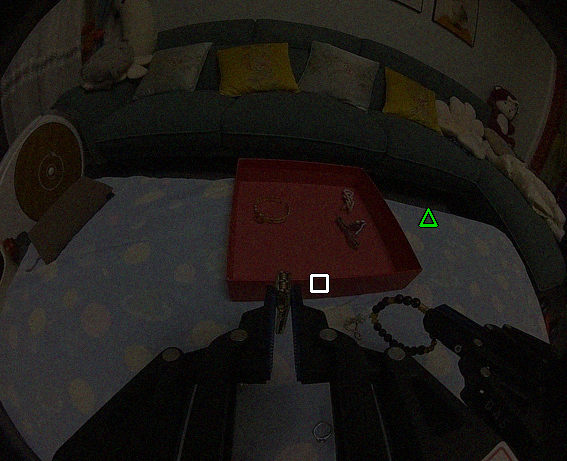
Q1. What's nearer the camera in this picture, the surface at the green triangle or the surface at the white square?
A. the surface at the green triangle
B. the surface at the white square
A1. B

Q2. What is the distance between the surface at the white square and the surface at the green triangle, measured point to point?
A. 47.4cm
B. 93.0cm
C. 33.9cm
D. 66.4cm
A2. C

